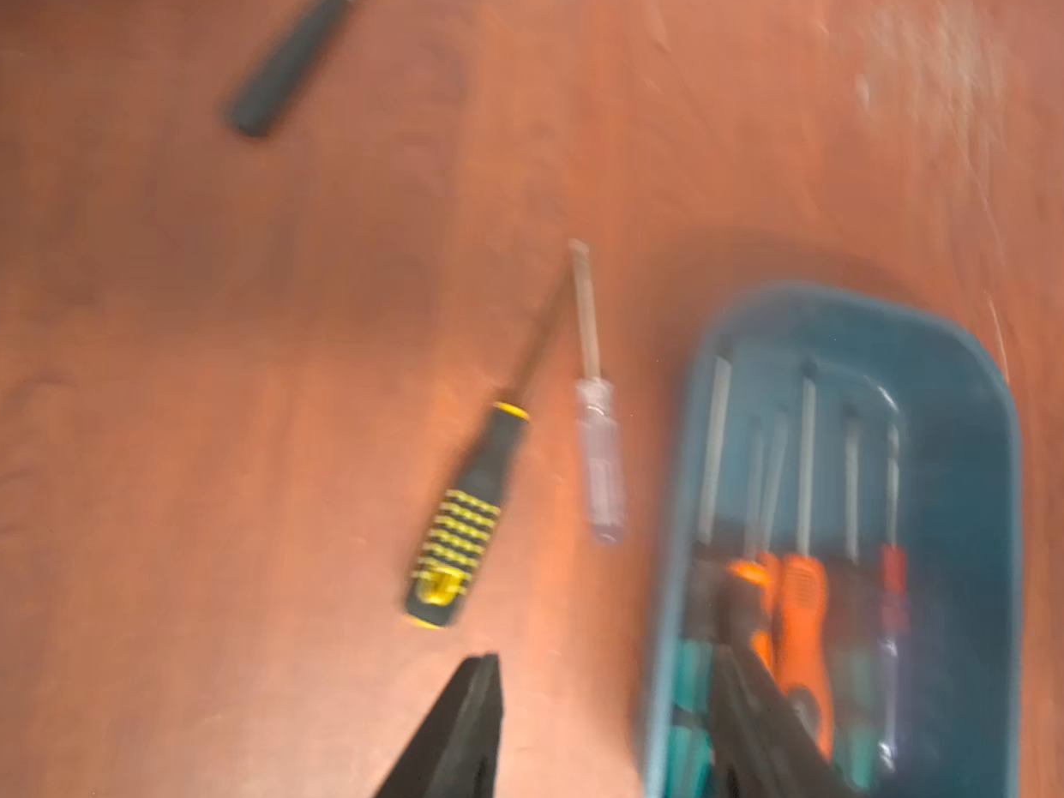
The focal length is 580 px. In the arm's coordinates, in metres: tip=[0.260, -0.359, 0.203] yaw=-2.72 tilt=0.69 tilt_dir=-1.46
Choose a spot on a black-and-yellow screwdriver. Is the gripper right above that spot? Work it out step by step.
Black-and-yellow screwdriver: pixel (471, 504)
Where the gripper would land: (517, 520)
Error right in the picture ≈ -0.022 m
Error up in the picture ≈ 0.009 m
Picture right, in the arm's axes = (cos(yaw), sin(yaw)) = (cos(-2.72), sin(-2.72)) = (-0.912, -0.409)
Picture up, in the arm's axes = (-sin(yaw), cos(yaw)) = (0.409, -0.912)
Move = error right × picture right + error up × picture up = -0.022 × (-0.912, -0.409) + 0.009 × (0.409, -0.912) = (0.024, 0.001) m
Goal = tip + move = (0.260, -0.359) + (0.024, 0.001) = (0.284, -0.358) m
Length of the move = √(0.024² + 0.001²) = 0.024 m
Lined up (within 0.02 m)? 0.024 ≥ 0.02, so no
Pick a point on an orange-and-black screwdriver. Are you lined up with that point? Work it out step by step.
Orange-and-black screwdriver: pixel (803, 590)
Where the gripper would land: (517, 520)
Error right in the picture ≈ 0.138 m
Error up in the picture ≈ -0.032 m
Picture right, in the arm's axes = (cos(yaw), sin(yaw)) = (cos(-2.72), sin(-2.72)) = (-0.912, -0.409)
Picture up, in the arm's axes = (-sin(yaw), cos(yaw)) = (0.409, -0.912)
Move = error right × picture right + error up × picture up = 0.138 × (-0.912, -0.409) + (-0.032) × (0.409, -0.912) = (-0.139, -0.027) m
Goal = tip + move = (0.260, -0.359) + (-0.139, -0.027) = (0.121, -0.386) m
Length of the move = √((-0.139)² + (-0.027)²) = 0.142 m
Lined up (within 0.02 m)? 0.142 ≥ 0.02, so no
